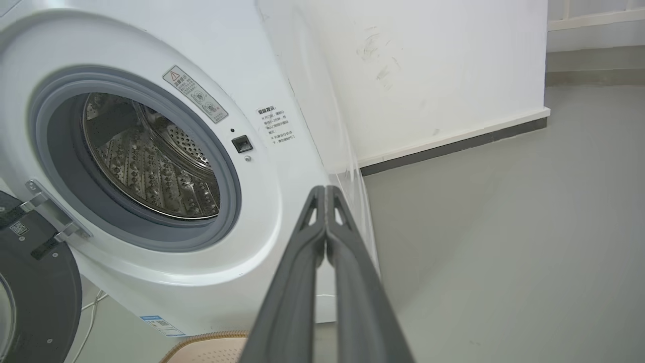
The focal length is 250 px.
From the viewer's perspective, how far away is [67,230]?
44.5 centimetres

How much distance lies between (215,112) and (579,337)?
68.4 centimetres

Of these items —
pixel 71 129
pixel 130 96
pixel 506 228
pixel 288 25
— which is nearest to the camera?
pixel 130 96

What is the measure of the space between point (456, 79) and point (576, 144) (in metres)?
0.425

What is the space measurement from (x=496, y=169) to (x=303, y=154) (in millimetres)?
758

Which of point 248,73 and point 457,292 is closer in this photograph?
point 248,73

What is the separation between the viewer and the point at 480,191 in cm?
75.1

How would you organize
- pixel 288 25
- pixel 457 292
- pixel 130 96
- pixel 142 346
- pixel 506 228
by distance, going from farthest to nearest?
pixel 142 346 > pixel 506 228 > pixel 457 292 > pixel 288 25 > pixel 130 96

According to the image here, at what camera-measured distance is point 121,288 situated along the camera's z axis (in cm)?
54.2

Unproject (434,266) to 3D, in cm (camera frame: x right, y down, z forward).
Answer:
(28.0, 21.8, 61.3)

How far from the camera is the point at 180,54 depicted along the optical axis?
10.68 inches

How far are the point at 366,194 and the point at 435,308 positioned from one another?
1.406 ft

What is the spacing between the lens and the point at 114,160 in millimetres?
624

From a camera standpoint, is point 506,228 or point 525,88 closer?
point 506,228

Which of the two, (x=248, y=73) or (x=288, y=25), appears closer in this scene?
(x=248, y=73)

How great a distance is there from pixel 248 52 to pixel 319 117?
0.160 metres

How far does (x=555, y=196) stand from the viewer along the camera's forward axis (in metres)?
0.636

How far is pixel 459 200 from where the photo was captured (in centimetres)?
75.3

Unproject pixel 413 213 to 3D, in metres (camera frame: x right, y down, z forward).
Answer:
(0.291, 0.110, 0.785)

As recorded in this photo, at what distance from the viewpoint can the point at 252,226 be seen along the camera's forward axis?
1.432 feet

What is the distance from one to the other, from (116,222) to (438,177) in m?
0.908

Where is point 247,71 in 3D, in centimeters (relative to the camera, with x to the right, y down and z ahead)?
(-8.2, -11.8, 27.3)

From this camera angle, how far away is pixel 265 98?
28.8cm
